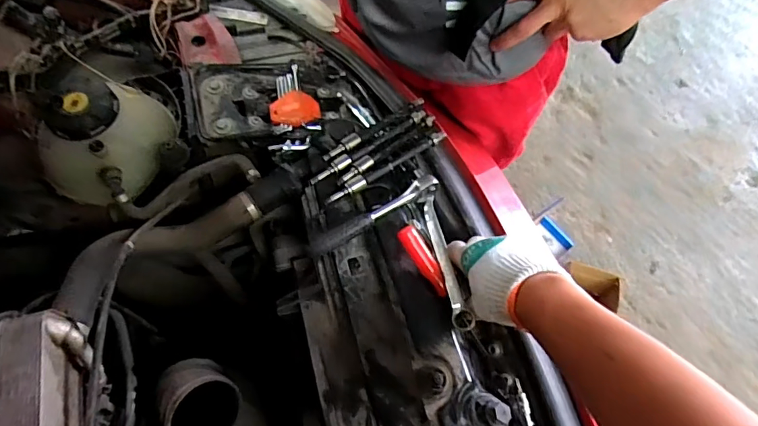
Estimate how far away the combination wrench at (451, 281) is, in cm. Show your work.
Edge pixels: (426, 197), (470, 330)
Physical span across the view ≈ 17.0 cm
Span in pixels = √((470 − 426)² + (330 − 197)²) = 140 px
Focal length ≈ 470 px
Distance = focal length × physical span ÷ span in pixels = 470 × 17.0 ÷ 140 = 57.1 cm
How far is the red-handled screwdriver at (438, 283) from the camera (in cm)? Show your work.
Edge pixels: (401, 229), (473, 379)
Physical span across the view ≈ 19.5 cm
Span in pixels = √((473 − 401)² + (379 − 229)²) = 166 px
Distance = focal length × physical span ÷ span in pixels = 470 × 19.5 ÷ 166 = 55.2 cm
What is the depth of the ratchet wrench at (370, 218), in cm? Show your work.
Edge pixels: (310, 251), (436, 179)
Physical span across the view ≈ 18.2 cm
Span in pixels = √((436 − 310)² + (251 − 179)²) = 145 px
Distance = focal length × physical span ÷ span in pixels = 470 × 18.2 ÷ 145 = 59.0 cm
